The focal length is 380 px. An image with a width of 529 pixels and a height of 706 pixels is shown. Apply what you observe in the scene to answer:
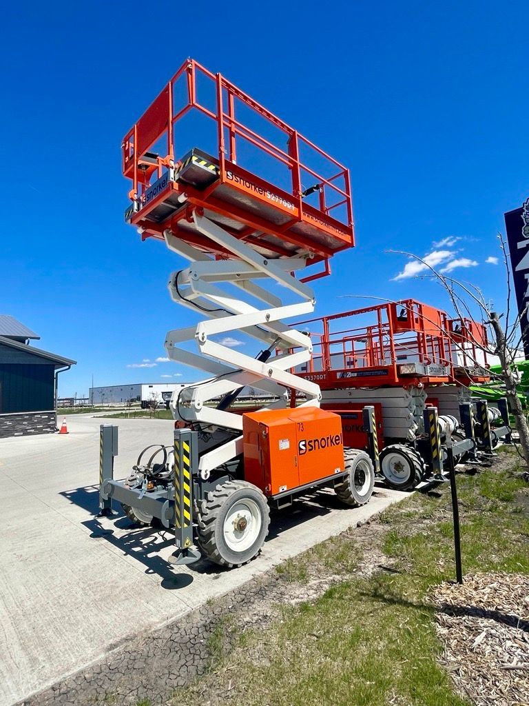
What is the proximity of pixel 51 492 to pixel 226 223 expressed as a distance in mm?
7304

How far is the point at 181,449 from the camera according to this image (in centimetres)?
455

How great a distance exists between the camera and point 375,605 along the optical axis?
369 cm

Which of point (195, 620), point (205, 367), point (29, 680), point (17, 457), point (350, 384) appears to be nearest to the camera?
point (29, 680)

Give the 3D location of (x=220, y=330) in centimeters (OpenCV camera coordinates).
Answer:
(-64, -33, 559)

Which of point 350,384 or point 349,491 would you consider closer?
point 349,491

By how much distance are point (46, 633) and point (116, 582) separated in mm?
961

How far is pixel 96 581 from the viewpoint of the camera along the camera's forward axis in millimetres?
4504

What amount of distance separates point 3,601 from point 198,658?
254 cm

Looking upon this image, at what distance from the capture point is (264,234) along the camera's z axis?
6773 millimetres

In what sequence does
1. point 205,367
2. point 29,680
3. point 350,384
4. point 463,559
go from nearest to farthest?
1. point 29,680
2. point 463,559
3. point 205,367
4. point 350,384

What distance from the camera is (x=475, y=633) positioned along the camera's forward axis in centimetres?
315

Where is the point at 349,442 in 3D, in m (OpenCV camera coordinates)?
(1.99, 2.09, 8.98)

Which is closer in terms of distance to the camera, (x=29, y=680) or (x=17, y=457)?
(x=29, y=680)

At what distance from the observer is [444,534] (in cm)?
536

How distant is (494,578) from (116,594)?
158 inches

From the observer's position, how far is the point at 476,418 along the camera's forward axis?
1048 cm

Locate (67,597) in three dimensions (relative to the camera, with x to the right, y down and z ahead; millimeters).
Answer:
(-2149, 2669, 4188)

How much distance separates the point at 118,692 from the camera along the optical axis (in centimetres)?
281

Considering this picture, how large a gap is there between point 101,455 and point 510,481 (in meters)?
7.99

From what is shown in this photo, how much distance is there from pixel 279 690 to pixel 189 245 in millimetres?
5750

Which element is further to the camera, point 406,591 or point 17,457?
point 17,457

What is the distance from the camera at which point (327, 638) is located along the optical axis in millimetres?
3248
